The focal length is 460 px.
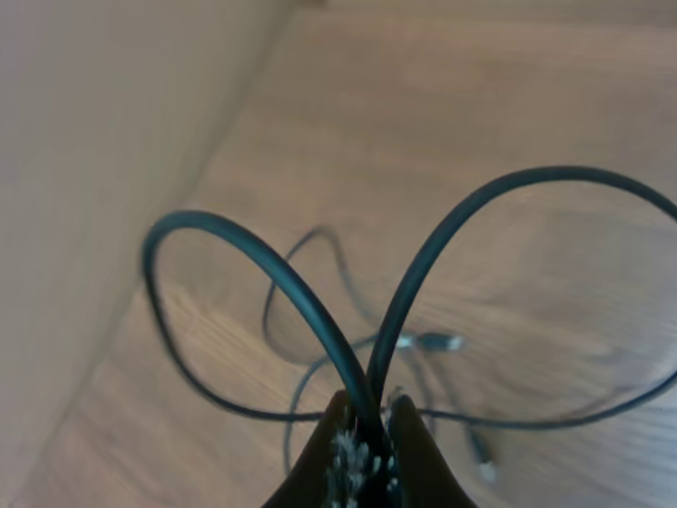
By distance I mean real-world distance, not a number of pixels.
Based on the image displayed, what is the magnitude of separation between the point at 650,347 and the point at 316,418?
0.827ft

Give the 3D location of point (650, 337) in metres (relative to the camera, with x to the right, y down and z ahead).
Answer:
(0.200, 0.054, 0.275)

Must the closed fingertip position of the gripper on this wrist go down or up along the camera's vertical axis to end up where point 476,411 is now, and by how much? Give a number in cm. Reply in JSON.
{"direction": "down", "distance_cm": 7.7}

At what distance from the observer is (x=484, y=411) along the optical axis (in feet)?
1.027

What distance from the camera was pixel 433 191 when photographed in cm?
39.6

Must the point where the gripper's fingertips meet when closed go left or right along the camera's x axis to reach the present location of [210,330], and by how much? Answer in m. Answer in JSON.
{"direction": "left", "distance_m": 0.134}

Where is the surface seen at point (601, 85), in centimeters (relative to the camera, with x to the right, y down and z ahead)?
(21.3, -13.7, 35.1)

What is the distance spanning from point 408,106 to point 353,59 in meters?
0.108

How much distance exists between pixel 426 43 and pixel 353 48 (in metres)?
0.091

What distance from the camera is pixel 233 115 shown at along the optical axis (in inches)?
22.83

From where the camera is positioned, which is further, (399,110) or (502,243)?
(399,110)

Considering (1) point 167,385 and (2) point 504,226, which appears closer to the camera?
(2) point 504,226

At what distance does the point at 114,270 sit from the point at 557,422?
0.473 metres

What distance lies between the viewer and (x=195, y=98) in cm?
54.6

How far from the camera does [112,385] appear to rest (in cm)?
51.9

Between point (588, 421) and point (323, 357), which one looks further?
point (323, 357)

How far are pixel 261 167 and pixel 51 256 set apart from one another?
0.748ft

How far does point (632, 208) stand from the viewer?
1.009 feet

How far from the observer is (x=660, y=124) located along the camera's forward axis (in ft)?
1.040

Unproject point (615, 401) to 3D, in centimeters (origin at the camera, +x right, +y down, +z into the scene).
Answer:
(17.6, 9.4, 27.4)

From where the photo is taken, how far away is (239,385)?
43.0 centimetres

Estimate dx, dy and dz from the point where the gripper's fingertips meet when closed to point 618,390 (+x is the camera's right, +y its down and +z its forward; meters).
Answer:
(0.170, 0.053, 0.180)

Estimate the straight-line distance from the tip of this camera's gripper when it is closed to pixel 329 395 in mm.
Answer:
297

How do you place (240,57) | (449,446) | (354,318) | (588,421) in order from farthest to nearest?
(240,57) > (354,318) > (449,446) > (588,421)

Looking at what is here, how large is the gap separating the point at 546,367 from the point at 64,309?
18.83 inches

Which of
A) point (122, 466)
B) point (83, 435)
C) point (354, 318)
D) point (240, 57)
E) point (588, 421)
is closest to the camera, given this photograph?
point (588, 421)

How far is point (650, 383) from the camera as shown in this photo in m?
0.268
